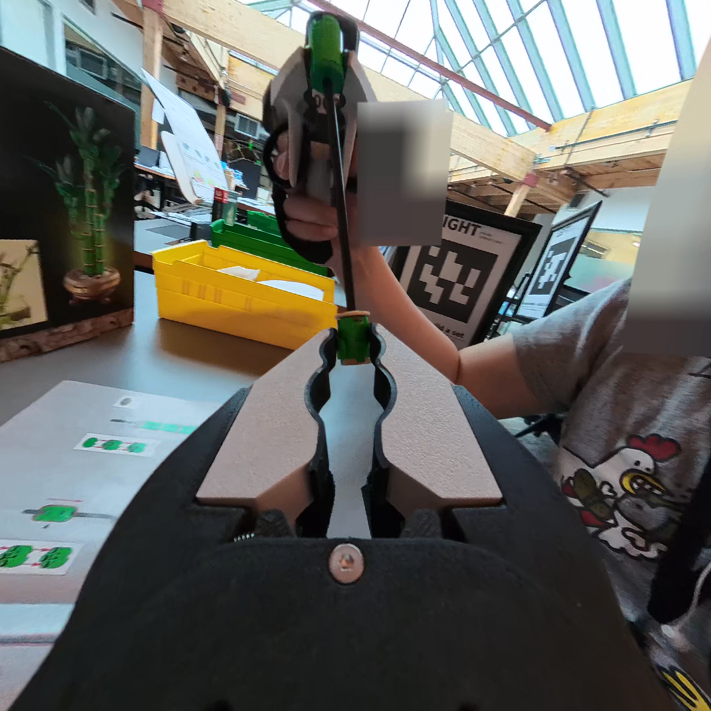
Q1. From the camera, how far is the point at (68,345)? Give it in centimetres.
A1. roughly 34.9 centimetres

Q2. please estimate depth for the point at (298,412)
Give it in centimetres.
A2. roughly 8.6 centimetres

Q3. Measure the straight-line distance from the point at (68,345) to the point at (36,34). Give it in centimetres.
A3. roughly 728.4 centimetres

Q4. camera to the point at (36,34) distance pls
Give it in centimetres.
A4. roughly 422.6 centimetres

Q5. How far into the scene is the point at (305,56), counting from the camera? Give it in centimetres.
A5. roughly 14.4 centimetres

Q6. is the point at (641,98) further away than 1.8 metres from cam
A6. yes

